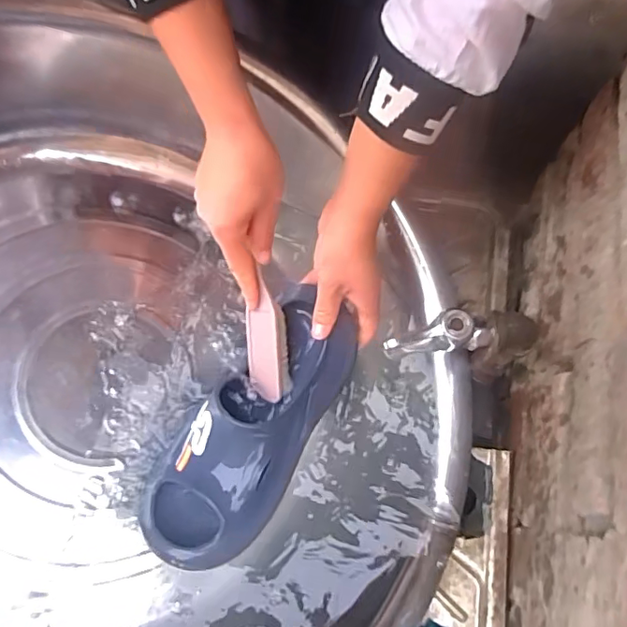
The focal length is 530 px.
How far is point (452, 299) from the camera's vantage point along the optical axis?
0.536m

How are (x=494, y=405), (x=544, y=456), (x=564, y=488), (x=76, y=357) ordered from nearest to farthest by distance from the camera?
(x=564, y=488), (x=544, y=456), (x=76, y=357), (x=494, y=405)

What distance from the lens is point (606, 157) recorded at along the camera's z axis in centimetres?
44.1

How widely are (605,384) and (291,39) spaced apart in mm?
422

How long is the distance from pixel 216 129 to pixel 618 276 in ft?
1.041

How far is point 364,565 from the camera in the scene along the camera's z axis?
0.467 meters

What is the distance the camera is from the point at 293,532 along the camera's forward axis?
0.484m

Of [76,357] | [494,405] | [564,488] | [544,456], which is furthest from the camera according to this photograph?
[494,405]

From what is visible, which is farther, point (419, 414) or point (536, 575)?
point (419, 414)

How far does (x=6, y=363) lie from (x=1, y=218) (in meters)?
0.137

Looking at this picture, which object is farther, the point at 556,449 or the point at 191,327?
the point at 191,327

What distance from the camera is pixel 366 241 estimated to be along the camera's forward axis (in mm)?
457

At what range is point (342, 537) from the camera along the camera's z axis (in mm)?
478

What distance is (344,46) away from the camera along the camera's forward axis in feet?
1.744

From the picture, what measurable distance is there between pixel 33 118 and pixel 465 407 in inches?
19.05

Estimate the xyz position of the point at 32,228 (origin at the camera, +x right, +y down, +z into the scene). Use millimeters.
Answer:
(-267, -80, 507)

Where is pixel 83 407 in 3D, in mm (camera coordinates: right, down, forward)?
(-214, 87, 496)

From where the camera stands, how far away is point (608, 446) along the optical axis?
1.174ft

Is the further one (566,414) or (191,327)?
(191,327)

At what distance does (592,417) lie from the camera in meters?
0.383

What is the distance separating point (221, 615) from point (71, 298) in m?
0.318

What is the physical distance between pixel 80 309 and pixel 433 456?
36.5 centimetres

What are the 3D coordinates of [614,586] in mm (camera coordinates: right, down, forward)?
(180, 163, 320)
